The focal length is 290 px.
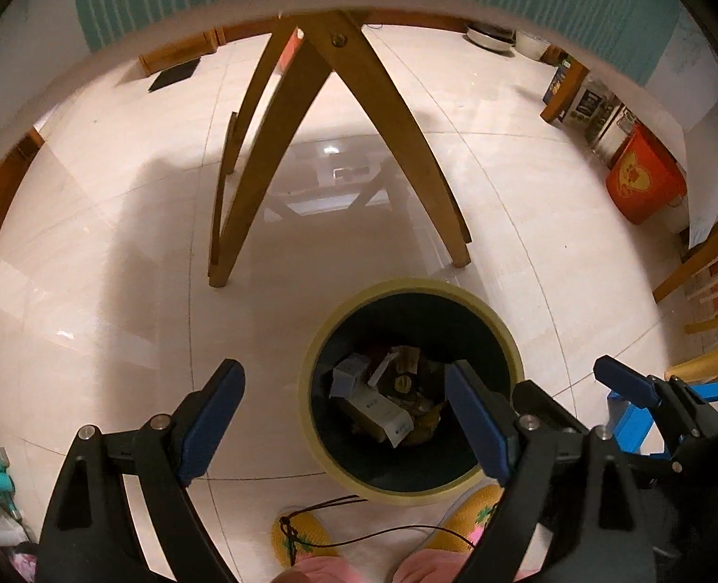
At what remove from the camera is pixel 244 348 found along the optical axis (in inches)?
21.55

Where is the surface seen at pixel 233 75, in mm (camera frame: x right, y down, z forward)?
(-542, -950, 929)

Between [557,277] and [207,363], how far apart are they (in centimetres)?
86.1

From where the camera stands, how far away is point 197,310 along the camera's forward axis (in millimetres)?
568

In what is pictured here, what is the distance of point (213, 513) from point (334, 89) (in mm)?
1254

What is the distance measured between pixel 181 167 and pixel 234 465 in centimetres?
82.6

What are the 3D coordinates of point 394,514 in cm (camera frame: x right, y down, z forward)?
(7.5, 44.3, 45.0)

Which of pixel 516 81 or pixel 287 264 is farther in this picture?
pixel 516 81

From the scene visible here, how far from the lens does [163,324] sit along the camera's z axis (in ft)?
1.81

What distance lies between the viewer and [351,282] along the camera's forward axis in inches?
23.76

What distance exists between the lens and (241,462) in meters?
0.47

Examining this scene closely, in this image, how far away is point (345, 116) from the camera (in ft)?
2.57

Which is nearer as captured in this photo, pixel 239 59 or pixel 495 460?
pixel 495 460

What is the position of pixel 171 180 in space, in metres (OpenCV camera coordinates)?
(-0.557, -0.331, 0.693)

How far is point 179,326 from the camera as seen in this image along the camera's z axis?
0.55 metres

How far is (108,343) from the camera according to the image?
0.52 metres

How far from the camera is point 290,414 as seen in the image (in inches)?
19.92

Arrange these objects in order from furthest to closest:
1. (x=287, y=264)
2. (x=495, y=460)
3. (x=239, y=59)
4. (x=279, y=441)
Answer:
(x=239, y=59) > (x=287, y=264) > (x=279, y=441) > (x=495, y=460)

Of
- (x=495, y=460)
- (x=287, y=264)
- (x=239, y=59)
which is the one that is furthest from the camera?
(x=239, y=59)

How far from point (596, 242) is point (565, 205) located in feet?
0.53

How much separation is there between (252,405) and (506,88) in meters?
1.60

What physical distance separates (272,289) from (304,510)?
1.508 feet

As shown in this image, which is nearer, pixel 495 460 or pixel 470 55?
pixel 495 460
